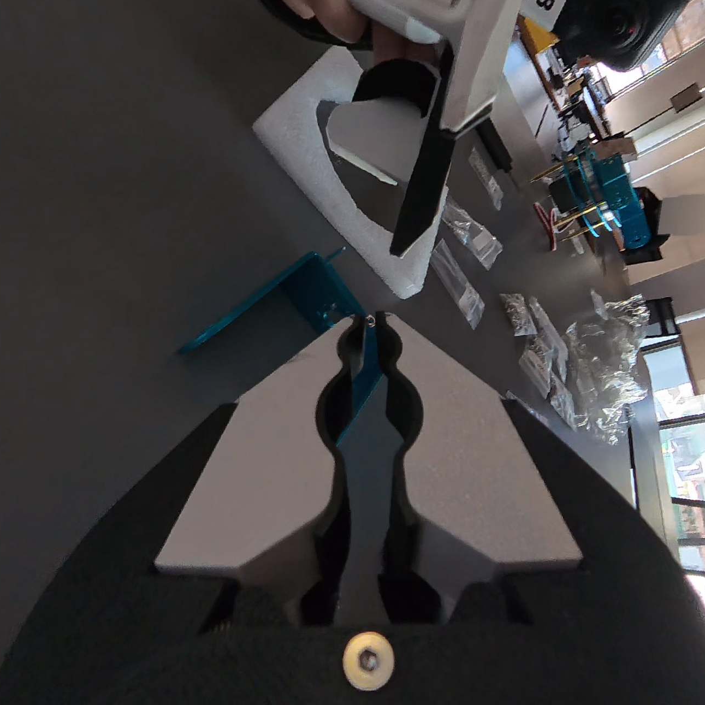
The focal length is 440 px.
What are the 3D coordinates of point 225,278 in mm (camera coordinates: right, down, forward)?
(-47, -28, 169)

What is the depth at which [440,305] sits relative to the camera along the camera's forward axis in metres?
0.287

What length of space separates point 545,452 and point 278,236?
0.497 ft

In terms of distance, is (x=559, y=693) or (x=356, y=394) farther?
(x=356, y=394)

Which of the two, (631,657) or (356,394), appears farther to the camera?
(356,394)

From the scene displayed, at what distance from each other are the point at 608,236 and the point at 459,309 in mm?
3776

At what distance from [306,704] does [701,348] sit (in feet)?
18.104

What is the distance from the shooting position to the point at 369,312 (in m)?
0.228

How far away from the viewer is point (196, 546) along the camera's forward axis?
0.068m

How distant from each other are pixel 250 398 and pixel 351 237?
0.151 metres

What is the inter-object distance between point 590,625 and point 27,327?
5.40 inches

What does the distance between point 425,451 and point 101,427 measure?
0.091m

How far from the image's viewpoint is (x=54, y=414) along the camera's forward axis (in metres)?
0.117

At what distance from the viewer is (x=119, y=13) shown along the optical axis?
171 mm

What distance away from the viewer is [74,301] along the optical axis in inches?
5.06

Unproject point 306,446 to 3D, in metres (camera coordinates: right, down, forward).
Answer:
(-0.008, 0.018, 0.085)

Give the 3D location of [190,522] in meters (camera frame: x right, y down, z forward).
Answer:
(-0.025, 0.027, 0.072)

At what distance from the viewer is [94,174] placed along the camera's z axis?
14.5cm

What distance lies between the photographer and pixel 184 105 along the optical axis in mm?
180

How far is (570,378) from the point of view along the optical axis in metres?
0.442
